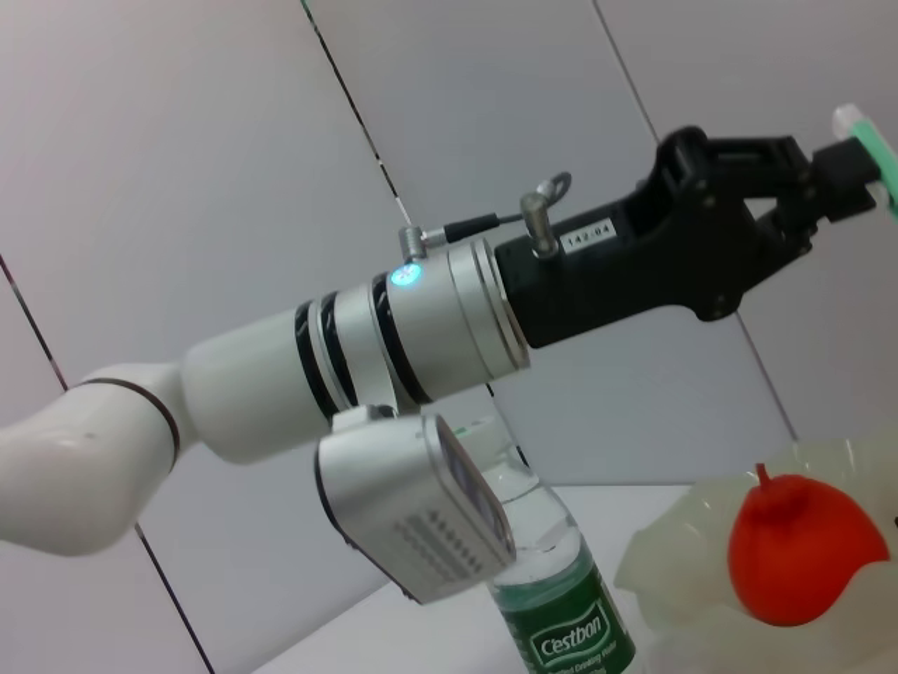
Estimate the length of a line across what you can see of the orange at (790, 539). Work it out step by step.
Actual size ≈ 8.1 cm
Edges: (734, 586), (845, 494)
Apparent size = √((845 − 734)² + (586 − 494)²) = 144 px
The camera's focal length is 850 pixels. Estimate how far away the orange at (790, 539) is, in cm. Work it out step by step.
Depth = focal length × actual size ÷ apparent size = 850 × 8.1 ÷ 144 = 47.8 cm
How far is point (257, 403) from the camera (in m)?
0.364
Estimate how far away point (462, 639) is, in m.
0.676
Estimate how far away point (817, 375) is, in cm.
61.7
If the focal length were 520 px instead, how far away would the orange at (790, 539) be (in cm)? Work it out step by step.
Depth = focal length × actual size ÷ apparent size = 520 × 8.1 ÷ 144 = 29.2 cm
